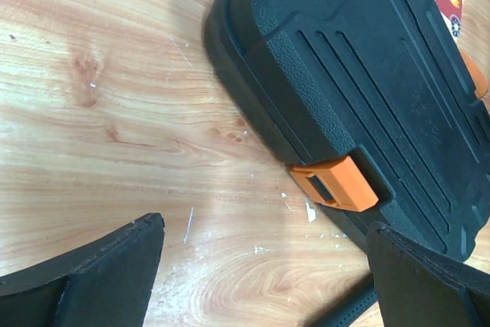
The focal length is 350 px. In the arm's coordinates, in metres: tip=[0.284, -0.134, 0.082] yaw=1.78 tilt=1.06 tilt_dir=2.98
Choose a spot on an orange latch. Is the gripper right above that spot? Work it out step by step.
Orange latch: pixel (336, 184)
Spot straight below the gripper: (199, 220)
Error right in the image ≈ 0.064 m
Error up in the image ≈ 0.023 m
Image right, in the arm's axes = (cos(yaw), sin(yaw)) = (cos(1.78), sin(1.78)) = (-0.208, 0.978)
Image up, in the arm's axes = (-sin(yaw), cos(yaw)) = (-0.978, -0.208)
Move = error right · image right + error up · image up = 0.064 · (-0.208, 0.978) + 0.023 · (-0.978, -0.208) = (-0.036, 0.058) m
Goal = tip + move = (0.284, -0.134) + (-0.036, 0.058) = (0.248, -0.076) m
Distance to move = √((-0.036)² + 0.058²) = 0.068 m
Lined up (within 0.02 m)? 0.068 ≥ 0.02, so no
